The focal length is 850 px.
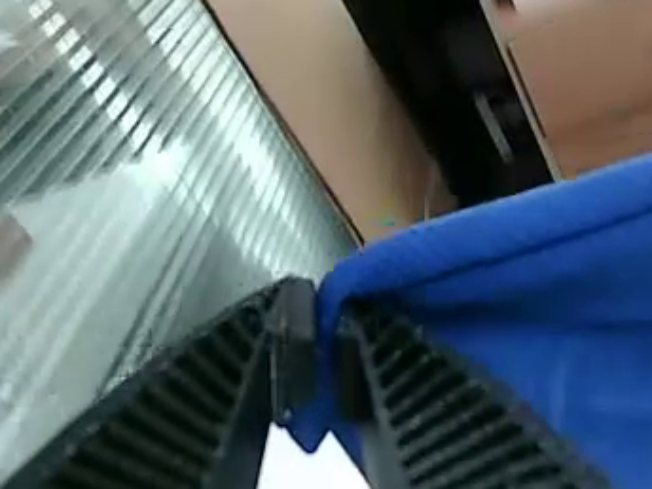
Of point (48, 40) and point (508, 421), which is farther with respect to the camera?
point (48, 40)

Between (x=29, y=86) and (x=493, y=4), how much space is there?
3.017ft

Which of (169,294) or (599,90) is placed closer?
(169,294)

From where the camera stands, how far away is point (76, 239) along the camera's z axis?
1062 mm

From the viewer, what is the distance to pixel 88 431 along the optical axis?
96mm

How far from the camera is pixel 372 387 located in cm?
10.7

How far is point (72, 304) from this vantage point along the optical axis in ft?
3.35

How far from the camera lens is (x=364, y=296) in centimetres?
13.1

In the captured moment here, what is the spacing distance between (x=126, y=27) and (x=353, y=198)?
26.47 inches

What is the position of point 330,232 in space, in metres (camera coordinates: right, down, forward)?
(0.009, -0.024, 1.693)

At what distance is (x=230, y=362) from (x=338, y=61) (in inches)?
72.95

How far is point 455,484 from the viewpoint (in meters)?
0.09

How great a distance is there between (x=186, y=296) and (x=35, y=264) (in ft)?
0.87

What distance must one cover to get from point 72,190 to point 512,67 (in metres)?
0.89

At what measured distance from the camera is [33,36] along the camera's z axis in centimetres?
109.6

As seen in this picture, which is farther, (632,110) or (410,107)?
(410,107)

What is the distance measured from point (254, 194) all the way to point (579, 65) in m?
0.66

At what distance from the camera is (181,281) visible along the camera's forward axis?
1.22 meters

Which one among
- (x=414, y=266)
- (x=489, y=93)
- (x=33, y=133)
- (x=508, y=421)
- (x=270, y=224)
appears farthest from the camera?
(x=489, y=93)

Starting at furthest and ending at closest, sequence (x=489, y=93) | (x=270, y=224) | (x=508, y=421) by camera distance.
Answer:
(x=489, y=93) > (x=270, y=224) > (x=508, y=421)

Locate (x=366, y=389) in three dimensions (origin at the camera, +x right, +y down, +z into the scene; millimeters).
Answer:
(5, 18, 110)

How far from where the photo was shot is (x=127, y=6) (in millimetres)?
1295

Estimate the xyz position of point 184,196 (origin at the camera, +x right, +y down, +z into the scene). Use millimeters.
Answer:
(-211, -73, 1287)
